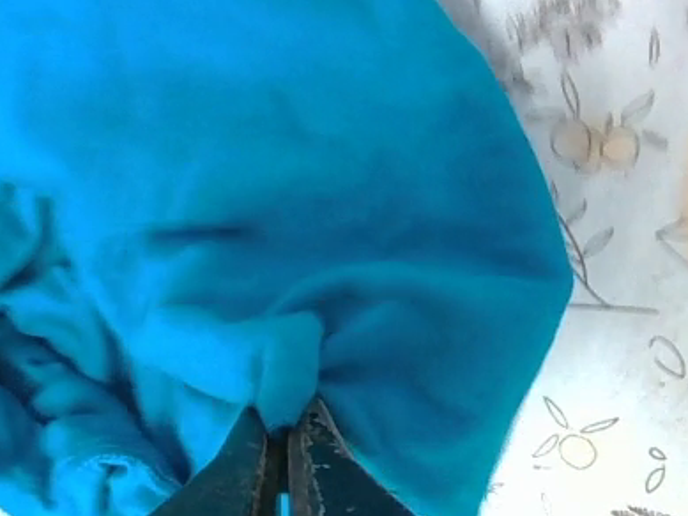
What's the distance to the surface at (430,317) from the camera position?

Approximately 17.4 cm.

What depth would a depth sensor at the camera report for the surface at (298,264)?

Approximately 18.5 cm.

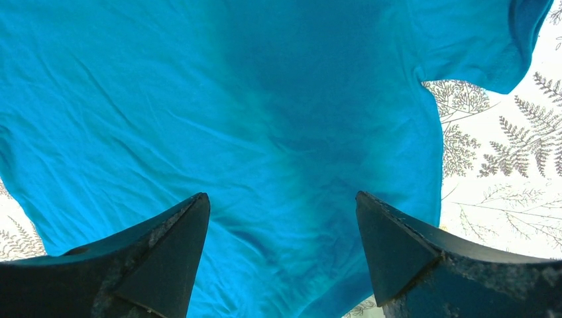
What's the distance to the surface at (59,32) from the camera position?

Approximately 24.8 cm.

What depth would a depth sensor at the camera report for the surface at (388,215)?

Approximately 10.7 cm.

